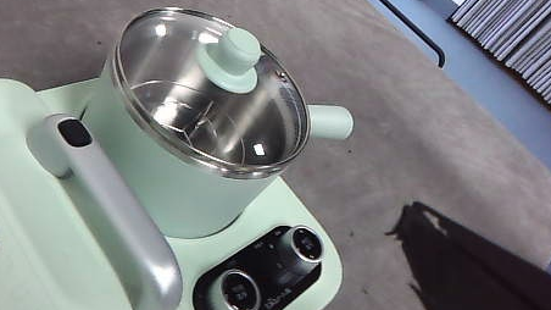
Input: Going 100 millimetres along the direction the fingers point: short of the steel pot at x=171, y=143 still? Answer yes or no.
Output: yes
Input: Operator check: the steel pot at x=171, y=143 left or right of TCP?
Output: left
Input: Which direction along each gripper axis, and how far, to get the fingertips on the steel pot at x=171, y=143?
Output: left 18 millimetres, down 83 millimetres, forward 211 millimetres
